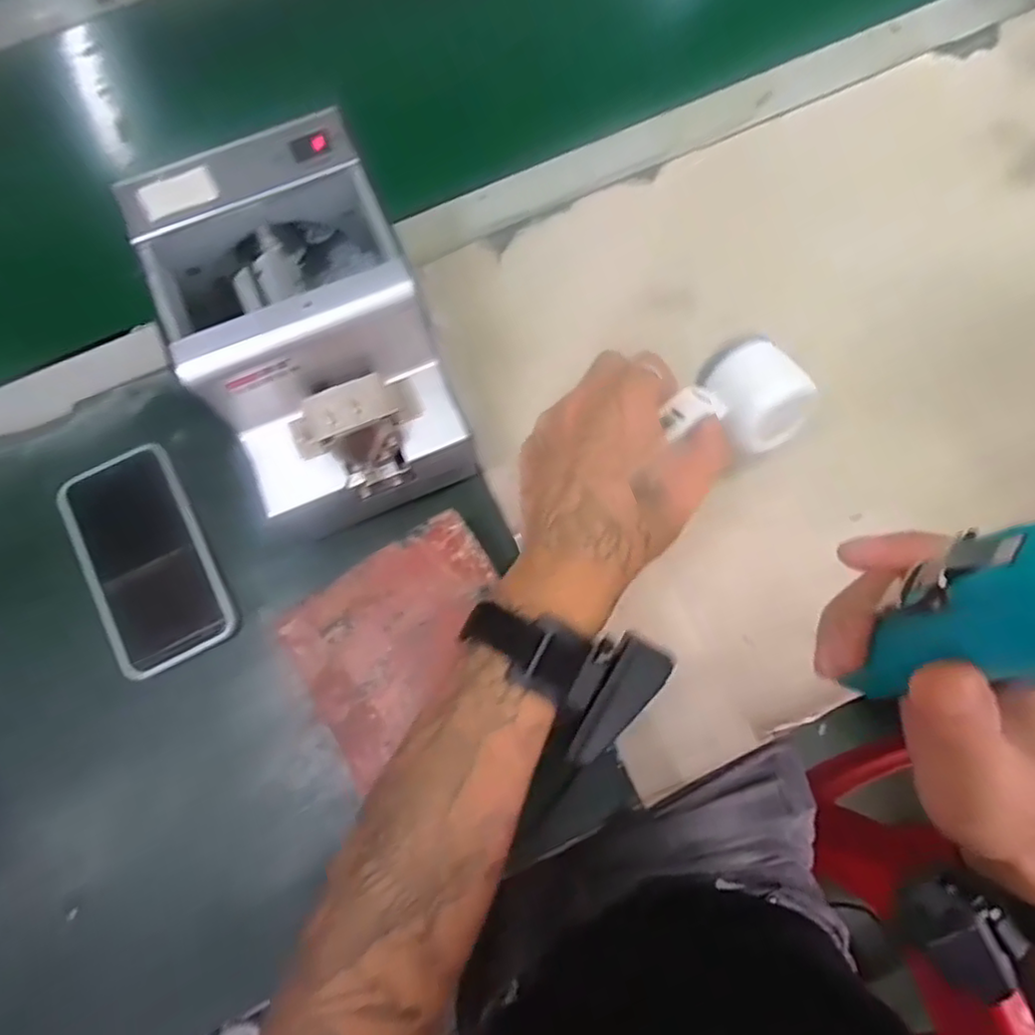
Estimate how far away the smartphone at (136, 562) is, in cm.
43.1
